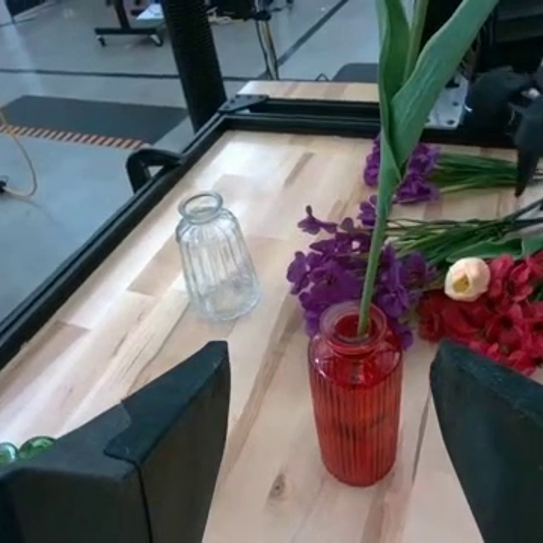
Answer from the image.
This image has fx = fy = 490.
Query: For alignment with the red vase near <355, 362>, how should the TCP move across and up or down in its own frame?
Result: To line the gripper up with the red vase near <355, 362> in its own frame, it should move 2.3 cm to the right and 7.0 cm down.
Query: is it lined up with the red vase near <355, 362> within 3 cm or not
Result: no
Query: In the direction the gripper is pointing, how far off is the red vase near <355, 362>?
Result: The red vase near <355, 362>: 12.1 cm.
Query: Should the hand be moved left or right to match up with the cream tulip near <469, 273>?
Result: Looks like right.
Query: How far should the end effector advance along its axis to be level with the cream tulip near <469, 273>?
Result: I'd say 24.0 cm.
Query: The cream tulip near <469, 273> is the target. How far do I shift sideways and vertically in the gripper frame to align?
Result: Move the gripper 12.2 cm to the right and 6.5 cm down.
